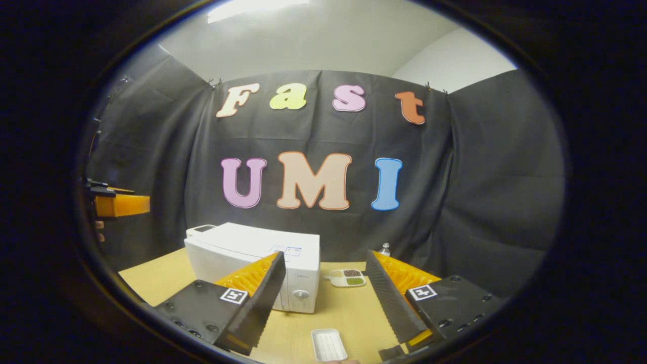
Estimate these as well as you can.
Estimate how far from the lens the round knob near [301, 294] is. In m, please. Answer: 0.351 metres
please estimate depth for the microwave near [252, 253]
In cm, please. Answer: 39.1 centimetres
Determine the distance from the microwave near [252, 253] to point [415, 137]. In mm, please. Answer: 1009 millimetres
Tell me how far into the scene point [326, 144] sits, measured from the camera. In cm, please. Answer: 82.8 centimetres
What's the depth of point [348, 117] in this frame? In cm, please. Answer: 82.9 centimetres
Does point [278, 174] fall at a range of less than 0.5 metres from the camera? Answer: no
